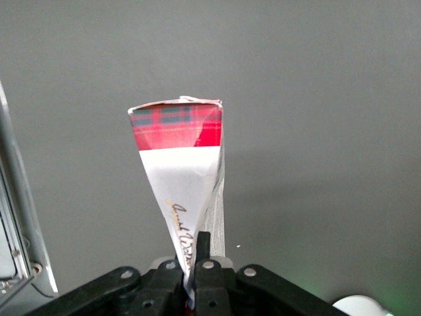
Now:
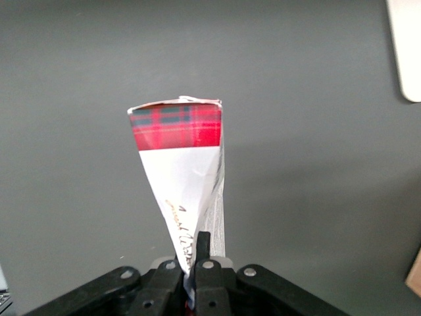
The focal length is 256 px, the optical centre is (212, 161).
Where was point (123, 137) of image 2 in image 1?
[191, 79]
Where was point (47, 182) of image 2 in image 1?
[99, 130]
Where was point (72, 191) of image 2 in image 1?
[127, 141]
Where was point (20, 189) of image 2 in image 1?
[67, 138]
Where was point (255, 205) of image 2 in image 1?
[329, 159]
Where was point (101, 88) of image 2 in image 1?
[169, 21]
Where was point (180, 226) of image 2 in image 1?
moved
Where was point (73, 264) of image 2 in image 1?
[122, 226]
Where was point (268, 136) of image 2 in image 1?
[348, 82]
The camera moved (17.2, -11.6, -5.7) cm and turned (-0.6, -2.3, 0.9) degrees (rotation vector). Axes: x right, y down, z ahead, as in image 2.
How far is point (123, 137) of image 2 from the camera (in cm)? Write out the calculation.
Match in image 1: (191, 79)
Lens distortion: small
Corrected for the turn = (191, 79) rotated by (0.6, 2.3, -0.9) degrees = (200, 77)
Disparity in x = 200 - 123 = 77 px
Pixels from centre = 200 - 212 = -12 px
Depth = (focal length × move right - pixels from centre × move ahead) / disparity = (256 × 17.2 - (-12) × (-5.7)) / 77 = (4403.2 - 68.4) / 77 = 4334.8 / 77 = 56.3 cm
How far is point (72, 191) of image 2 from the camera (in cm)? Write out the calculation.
Match in image 1: (127, 141)
Lens distortion: small
Corrected for the turn = (127, 141) rotated by (0.6, 2.3, -0.9) degrees = (138, 140)
Disparity in x = 138 - 72 = 66 px
Pixels from centre = 138 - 212 = -74 px
Depth = (focal length × move right - pixels from centre × move ahead) / disparity = (256 × 17.2 - (-74) × (-5.7)) / 66 = (4403.2 - 421.8) / 66 = 3981.4 / 66 = 60.3 cm
